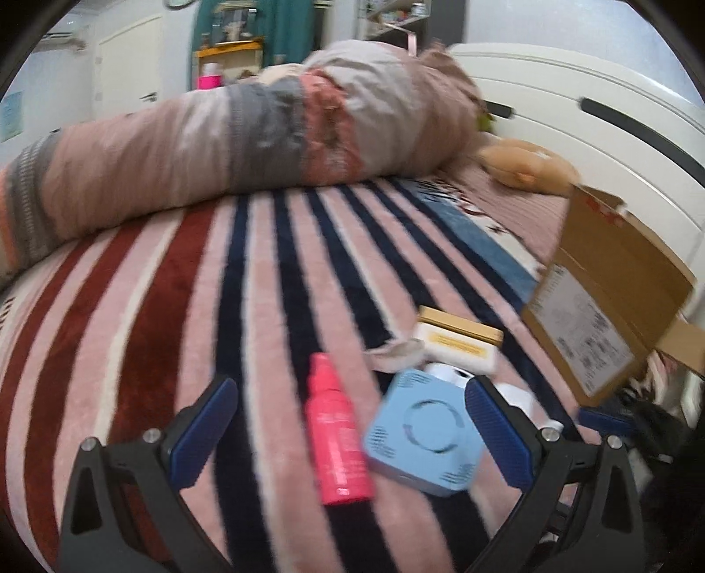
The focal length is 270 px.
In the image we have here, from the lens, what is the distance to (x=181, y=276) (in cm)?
29.5

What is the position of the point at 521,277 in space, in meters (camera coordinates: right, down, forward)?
(0.255, -0.031, 0.347)

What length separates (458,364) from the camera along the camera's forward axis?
22.4 cm

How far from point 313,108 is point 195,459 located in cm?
54.9

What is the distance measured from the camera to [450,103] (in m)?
0.47

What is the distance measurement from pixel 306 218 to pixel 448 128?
1.331 feet

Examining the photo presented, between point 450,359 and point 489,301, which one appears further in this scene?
point 489,301

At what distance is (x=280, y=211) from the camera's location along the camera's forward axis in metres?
0.45

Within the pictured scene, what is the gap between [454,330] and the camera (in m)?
0.25

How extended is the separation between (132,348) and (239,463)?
16.6 cm

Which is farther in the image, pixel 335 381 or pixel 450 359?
pixel 450 359

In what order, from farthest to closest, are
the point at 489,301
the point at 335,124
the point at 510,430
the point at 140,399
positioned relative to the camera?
the point at 335,124 > the point at 489,301 > the point at 140,399 > the point at 510,430

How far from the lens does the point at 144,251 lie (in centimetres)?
32.9

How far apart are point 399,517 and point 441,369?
0.13 m

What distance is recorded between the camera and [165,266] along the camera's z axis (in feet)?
1.01

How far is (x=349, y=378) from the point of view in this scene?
215 millimetres

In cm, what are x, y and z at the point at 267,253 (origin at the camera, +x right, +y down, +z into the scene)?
(-11.2, -6.0, 34.4)
